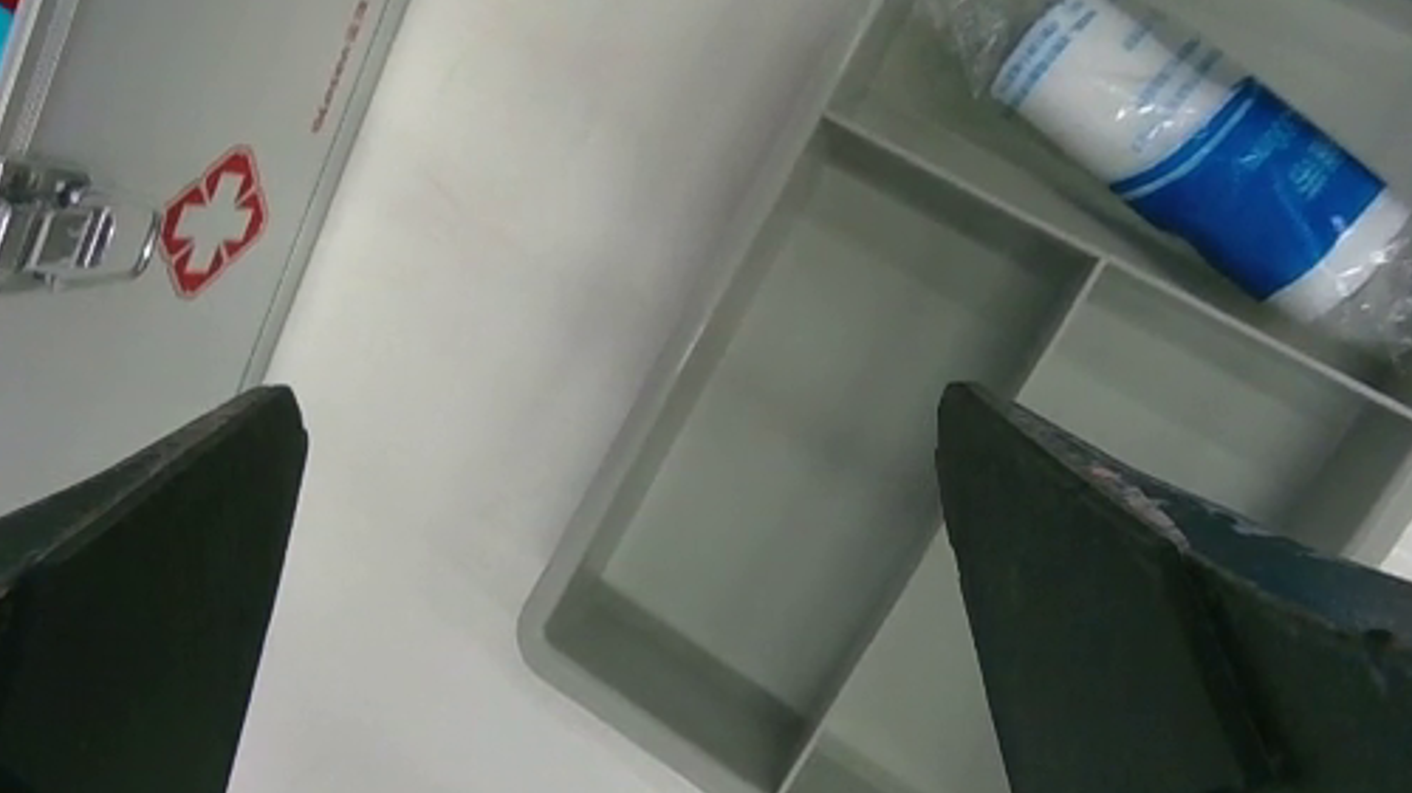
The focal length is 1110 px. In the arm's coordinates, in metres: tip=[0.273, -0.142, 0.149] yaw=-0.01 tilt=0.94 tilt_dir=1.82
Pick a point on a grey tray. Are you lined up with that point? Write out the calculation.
Grey tray: pixel (746, 605)
Spot straight below the gripper: (797, 352)
Gap right in the image ≈ -0.014 m
Gap up in the image ≈ -0.065 m
Image right, in the arm's axes = (cos(yaw), sin(yaw)) = (cos(-0.01), sin(-0.01)) = (1.000, -0.010)
Image up, in the arm's axes = (-sin(yaw), cos(yaw)) = (0.010, 1.000)
Move = gap right × image right + gap up × image up = -0.014 × (1.000, -0.010) + (-0.065) × (0.010, 1.000) = (-0.015, -0.065) m
Goal = tip + move = (0.273, -0.142) + (-0.015, -0.065) = (0.258, -0.207) m
Length of the move = √((-0.015)² + (-0.065)²) = 0.067 m
Lined up (within 0.02 m)? 0.067 ≥ 0.02, so no
